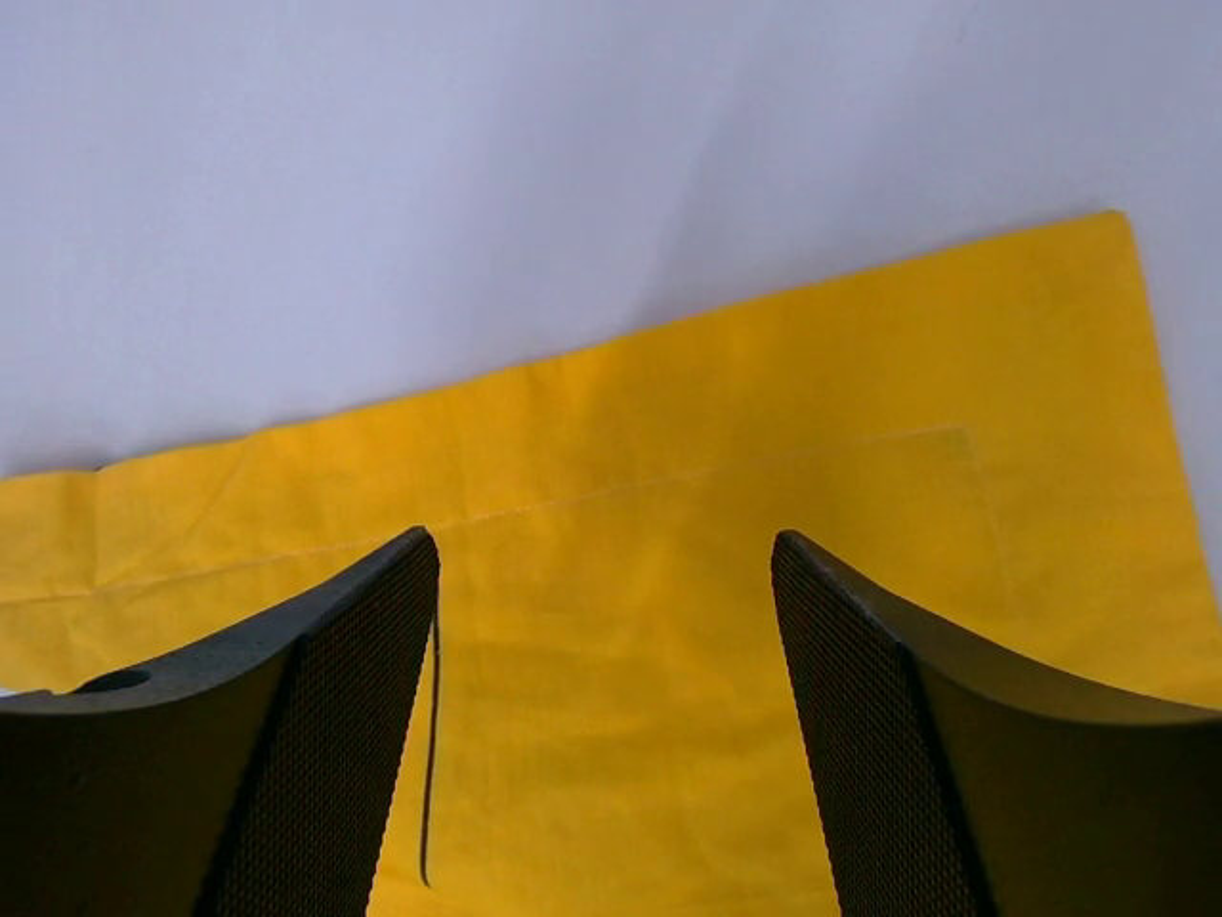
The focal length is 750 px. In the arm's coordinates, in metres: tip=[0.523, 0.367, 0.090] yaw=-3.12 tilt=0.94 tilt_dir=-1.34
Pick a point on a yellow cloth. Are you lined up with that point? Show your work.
Yellow cloth: pixel (951, 415)
Going straight down, the gripper lands at: (663, 530)
Error right in the image ~ 0.075 m
Error up in the image ~ 0.030 m
Image right, in the arm's axes = (cos(yaw), sin(yaw)) = (cos(-3.12), sin(-3.12)) = (-1.000, -0.022)
Image up, in the arm's axes = (-sin(yaw), cos(yaw)) = (0.022, -1.000)
Move = error right * image right + error up * image up = 0.075 * (-1.000, -0.022) + 0.030 * (0.022, -1.000) = (-0.074, -0.032) m
New position = tip + move = (0.523, 0.367) + (-0.074, -0.032) = (0.449, 0.335) m
Length of the move = sqrt((-0.074)**2 + (-0.032)**2) = 0.081 m
Lined up (within 0.02 m)? 0.081 >= 0.02, so no
